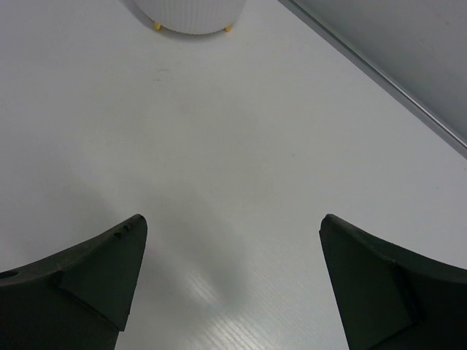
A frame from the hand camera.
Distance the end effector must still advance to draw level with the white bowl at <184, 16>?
approximately 26.3 centimeters
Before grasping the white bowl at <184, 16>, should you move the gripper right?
no
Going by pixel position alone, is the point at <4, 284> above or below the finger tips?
below
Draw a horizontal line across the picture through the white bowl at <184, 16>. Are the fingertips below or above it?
below
